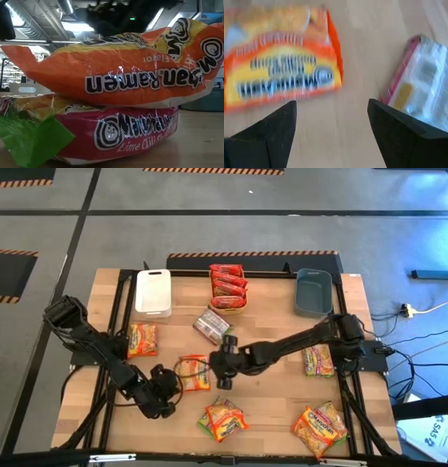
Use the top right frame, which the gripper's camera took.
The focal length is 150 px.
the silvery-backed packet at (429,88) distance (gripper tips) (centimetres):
13.7
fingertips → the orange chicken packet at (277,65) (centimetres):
7.5
